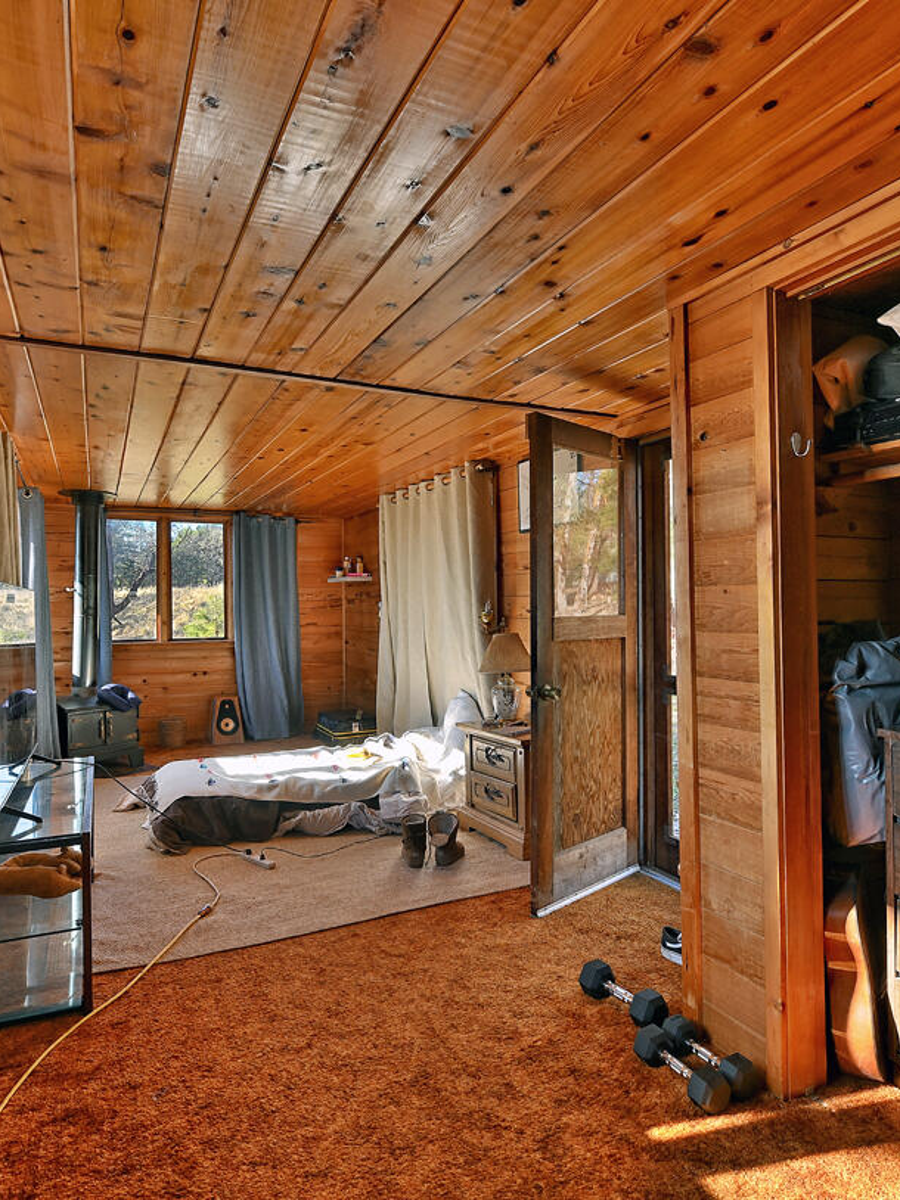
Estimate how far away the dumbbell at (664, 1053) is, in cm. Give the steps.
Opposite edges: (638, 1029), (728, 1105)
Physical size: about 31.2 cm
Apparent size = sqrt((728 - 638)^2 + (1105 - 1029)^2) = 118 px
Focal length: about 700 px
Distance from the camera = focal length * physical size / apparent size = 700 * 31.2 / 118 = 185.1 cm
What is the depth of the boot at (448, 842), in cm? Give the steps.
Opposite edges: (440, 810), (449, 865)
Physical size: about 28.1 cm
Apparent size = sqrt((449 - 440)^2 + (865 - 810)^2) = 56 px
Distance from the camera = focal length * physical size / apparent size = 700 * 28.1 / 56 = 351.2 cm
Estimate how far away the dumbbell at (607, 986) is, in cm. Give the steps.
Opposite edges: (581, 967), (664, 1019)
Physical size: about 30.9 cm
Apparent size = sqrt((664 - 581)^2 + (1019 - 967)^2) = 98 px
Distance from the camera = focal length * physical size / apparent size = 700 * 30.9 / 98 = 220.7 cm
